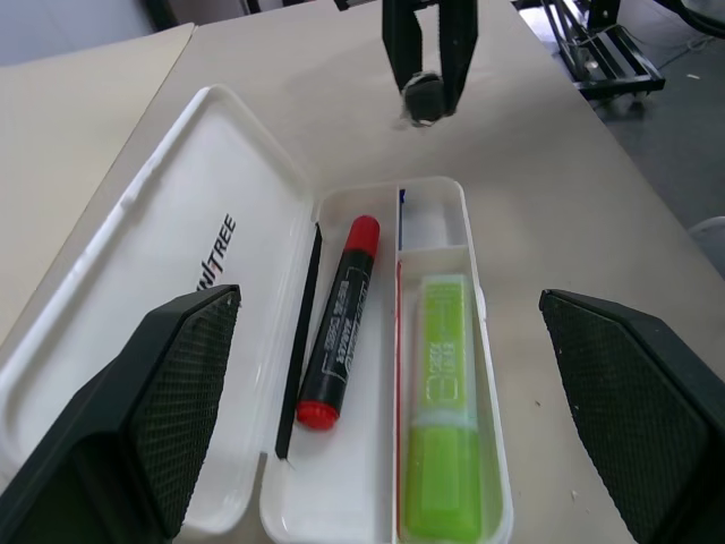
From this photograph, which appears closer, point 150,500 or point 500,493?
point 150,500

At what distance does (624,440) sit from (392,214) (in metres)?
0.204

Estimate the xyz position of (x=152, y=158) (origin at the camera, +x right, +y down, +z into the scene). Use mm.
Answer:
(-80, -45, 168)

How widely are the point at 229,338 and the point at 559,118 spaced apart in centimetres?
30.4

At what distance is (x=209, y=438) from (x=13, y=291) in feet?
1.027

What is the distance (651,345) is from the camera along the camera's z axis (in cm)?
6.7

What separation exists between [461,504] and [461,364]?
0.052 metres

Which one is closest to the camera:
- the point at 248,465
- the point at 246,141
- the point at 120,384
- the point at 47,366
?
the point at 120,384

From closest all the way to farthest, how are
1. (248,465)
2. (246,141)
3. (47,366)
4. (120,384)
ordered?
(120,384) → (47,366) → (248,465) → (246,141)

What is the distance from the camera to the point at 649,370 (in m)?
0.065

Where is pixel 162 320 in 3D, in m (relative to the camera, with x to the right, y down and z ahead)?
(-0.033, 0.007, 0.074)

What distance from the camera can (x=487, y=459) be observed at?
16.7 centimetres

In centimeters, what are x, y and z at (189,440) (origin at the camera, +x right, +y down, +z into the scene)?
(-2.9, 2.7, 7.3)

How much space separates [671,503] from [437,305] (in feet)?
0.453

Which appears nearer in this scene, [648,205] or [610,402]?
[610,402]

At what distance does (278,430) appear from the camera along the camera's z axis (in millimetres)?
183

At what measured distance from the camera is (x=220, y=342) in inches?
3.54

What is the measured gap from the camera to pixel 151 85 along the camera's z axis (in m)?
0.511

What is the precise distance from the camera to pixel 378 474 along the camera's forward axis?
176 mm

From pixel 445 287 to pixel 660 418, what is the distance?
142 mm

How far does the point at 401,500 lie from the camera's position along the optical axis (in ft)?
0.511

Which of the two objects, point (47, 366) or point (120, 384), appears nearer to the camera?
point (120, 384)

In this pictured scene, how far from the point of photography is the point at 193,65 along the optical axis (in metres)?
0.531
